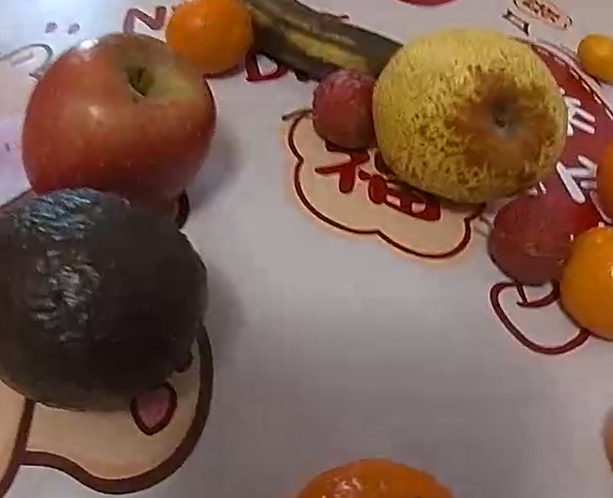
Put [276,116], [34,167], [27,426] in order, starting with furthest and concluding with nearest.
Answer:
1. [276,116]
2. [34,167]
3. [27,426]

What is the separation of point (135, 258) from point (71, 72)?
0.075m

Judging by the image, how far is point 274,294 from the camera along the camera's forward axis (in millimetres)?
187

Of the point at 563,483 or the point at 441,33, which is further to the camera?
the point at 441,33

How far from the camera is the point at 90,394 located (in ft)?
0.418

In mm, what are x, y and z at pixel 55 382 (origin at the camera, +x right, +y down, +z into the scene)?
(-59, 29, 123)

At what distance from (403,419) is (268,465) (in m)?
0.043

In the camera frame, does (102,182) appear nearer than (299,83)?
Yes

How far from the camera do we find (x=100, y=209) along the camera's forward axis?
0.135m

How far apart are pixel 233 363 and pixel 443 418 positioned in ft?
0.216

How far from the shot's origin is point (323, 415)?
162 millimetres

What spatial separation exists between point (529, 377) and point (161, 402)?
0.119 meters

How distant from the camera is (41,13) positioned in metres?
0.301

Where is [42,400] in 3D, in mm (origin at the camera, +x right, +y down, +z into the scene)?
(-66, 36, 130)

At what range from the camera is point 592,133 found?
289 mm

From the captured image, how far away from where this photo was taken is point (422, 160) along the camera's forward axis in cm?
19.6

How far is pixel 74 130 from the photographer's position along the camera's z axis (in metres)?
0.160

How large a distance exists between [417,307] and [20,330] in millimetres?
125

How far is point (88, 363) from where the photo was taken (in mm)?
123

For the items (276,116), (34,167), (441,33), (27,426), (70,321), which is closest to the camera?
(70,321)

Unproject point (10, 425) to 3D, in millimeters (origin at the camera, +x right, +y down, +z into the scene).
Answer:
(-86, 48, 146)

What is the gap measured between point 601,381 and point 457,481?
0.237 ft
